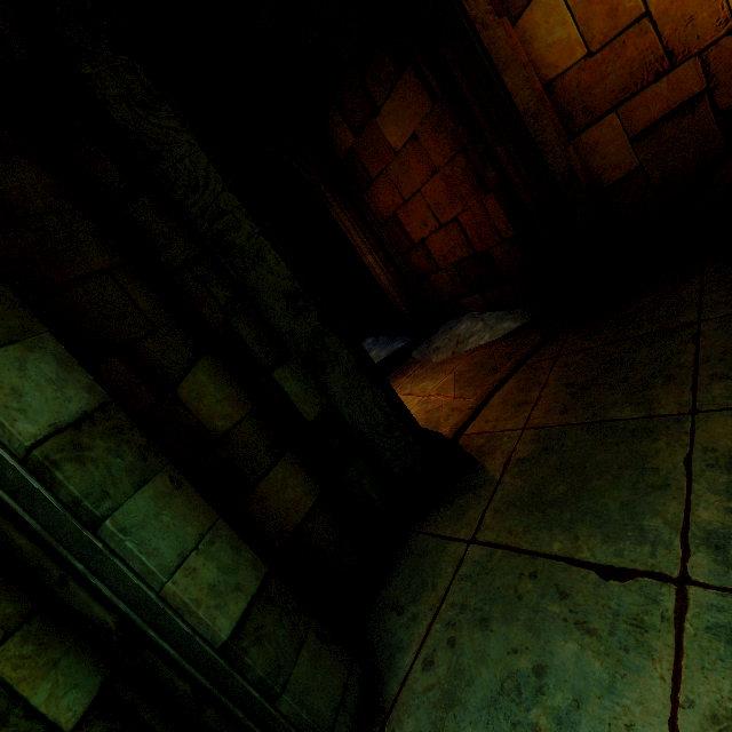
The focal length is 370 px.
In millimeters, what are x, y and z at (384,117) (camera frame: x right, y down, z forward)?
(267, -3515, 5172)

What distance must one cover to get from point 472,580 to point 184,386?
6.97 feet

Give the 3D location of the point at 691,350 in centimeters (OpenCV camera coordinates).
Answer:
(239, -11, 268)

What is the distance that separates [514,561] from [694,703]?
2.99 feet

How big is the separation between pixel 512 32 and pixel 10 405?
16.7ft

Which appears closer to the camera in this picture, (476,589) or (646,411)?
(476,589)

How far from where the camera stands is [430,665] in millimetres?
1919

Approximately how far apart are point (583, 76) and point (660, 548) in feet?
14.7

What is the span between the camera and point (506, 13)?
12.1 feet

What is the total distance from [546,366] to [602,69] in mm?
3125

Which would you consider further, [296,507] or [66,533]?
[296,507]

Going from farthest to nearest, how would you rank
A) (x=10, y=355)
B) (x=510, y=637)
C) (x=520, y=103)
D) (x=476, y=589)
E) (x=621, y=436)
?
(x=520, y=103), (x=621, y=436), (x=476, y=589), (x=510, y=637), (x=10, y=355)

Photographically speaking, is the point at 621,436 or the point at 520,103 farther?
the point at 520,103

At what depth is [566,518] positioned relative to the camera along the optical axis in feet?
7.06

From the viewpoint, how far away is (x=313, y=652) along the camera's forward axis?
1.81 metres

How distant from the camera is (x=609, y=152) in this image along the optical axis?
3.99 meters

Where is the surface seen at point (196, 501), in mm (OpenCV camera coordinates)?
(-783, 625, 1687)

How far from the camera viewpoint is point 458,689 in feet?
5.73

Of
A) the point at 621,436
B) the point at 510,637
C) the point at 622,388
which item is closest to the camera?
the point at 510,637

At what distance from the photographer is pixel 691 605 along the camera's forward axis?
1.48 metres

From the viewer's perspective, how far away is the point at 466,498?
2822 millimetres

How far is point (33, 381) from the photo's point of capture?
1405mm

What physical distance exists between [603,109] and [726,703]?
15.9 ft
